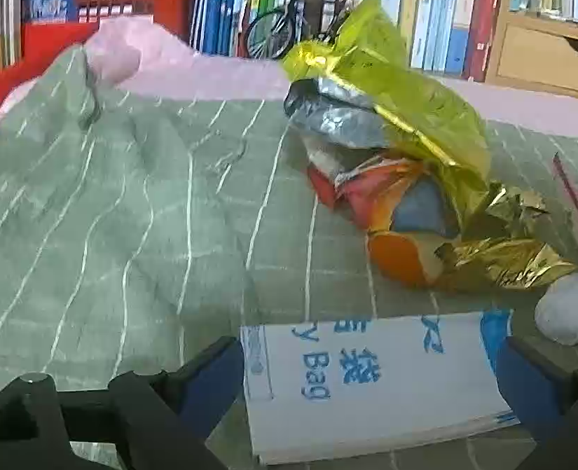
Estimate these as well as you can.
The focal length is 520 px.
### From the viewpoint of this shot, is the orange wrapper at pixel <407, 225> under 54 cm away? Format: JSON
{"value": true}

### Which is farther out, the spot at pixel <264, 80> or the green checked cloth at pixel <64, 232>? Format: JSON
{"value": "spot at pixel <264, 80>"}

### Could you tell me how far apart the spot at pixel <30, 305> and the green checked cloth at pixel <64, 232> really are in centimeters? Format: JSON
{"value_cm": 5.5}

